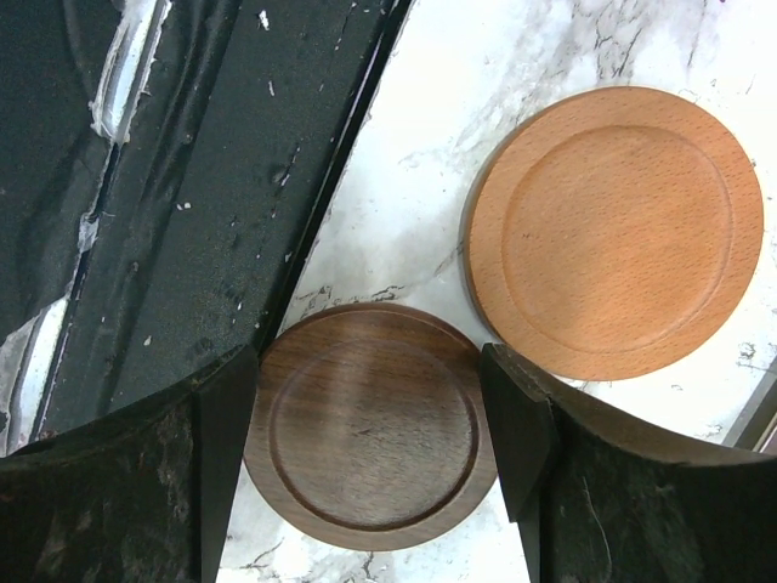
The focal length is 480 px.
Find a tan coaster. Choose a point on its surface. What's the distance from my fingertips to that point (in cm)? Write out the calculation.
Where the fingertips would meet: pixel (368, 352), depth ≈ 14.9 cm
Tan coaster: pixel (616, 225), depth ≈ 14.4 cm
Ahead = object depth - fingertip depth = 14.4 - 14.9 = -0.5 cm
Right of the fingertips ≈ 7.5 cm
Down from the fingertips ≈ -3.9 cm
Total distance = √(ahead² + right² + down²) = √((-0.5)² + 7.5² + (-3.9)²) = 8.5 cm
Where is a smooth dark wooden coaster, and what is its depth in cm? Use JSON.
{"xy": [368, 446], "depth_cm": 16.1}
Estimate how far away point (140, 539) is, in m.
0.076
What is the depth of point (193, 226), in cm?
15.0
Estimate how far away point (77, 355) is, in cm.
15.9
